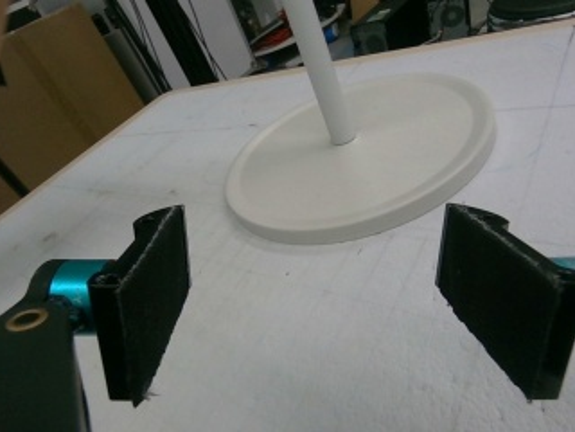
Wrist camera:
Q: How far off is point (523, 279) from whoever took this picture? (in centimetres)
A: About 7.2 centimetres.
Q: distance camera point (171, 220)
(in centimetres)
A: About 9.4 centimetres.
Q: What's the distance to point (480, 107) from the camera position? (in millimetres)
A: About 271 millimetres.
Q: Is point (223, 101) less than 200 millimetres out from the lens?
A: Nope.
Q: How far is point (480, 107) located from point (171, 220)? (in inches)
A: About 9.8 inches.
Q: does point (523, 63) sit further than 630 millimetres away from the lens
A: Nope.
